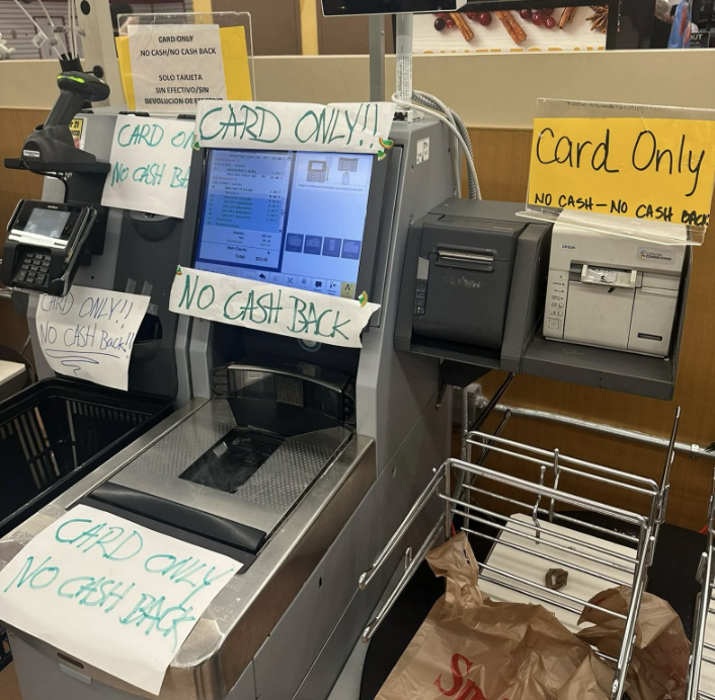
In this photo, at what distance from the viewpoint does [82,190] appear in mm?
1233

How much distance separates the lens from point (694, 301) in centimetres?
134

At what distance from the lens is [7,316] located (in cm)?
240

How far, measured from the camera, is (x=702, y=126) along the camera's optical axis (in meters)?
0.82

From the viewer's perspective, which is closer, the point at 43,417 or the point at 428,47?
the point at 43,417

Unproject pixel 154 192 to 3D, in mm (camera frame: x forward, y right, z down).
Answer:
(1168, -381, -295)

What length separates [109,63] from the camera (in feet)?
5.00

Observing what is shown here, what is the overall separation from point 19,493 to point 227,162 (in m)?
0.75

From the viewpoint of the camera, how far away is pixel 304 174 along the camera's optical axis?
1022mm

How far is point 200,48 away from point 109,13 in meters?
0.54

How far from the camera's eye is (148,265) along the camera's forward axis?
120 centimetres

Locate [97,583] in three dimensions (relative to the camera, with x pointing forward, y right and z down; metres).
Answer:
(0.79, -0.33, 0.30)

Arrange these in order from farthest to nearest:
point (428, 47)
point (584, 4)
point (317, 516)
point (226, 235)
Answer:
point (428, 47) → point (584, 4) → point (226, 235) → point (317, 516)

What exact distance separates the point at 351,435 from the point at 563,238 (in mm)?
460

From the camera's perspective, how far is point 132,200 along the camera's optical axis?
1191 millimetres

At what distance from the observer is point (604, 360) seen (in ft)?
3.06

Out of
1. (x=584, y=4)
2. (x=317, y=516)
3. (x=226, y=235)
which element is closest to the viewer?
(x=317, y=516)

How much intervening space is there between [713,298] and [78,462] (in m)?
1.38

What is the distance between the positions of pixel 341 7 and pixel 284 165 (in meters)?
0.27

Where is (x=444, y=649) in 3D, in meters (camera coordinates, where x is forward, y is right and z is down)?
(0.92, 0.13, 0.44)

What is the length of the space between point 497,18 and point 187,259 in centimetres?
286

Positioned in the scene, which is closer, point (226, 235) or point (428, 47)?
point (226, 235)

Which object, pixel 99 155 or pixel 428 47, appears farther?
pixel 428 47
